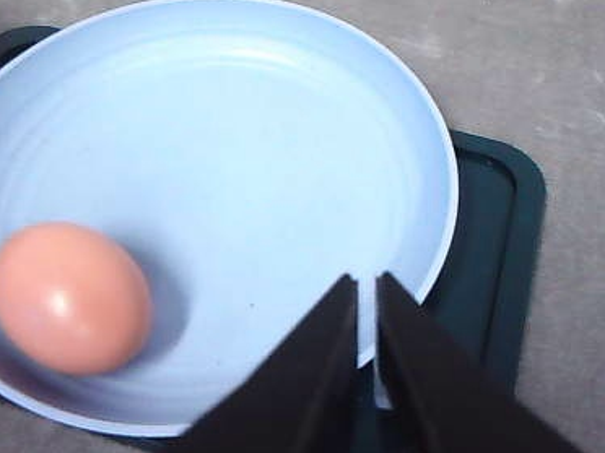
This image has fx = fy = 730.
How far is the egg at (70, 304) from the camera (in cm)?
23.2
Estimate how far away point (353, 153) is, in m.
0.313
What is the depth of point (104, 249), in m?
0.247
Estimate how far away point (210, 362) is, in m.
0.255
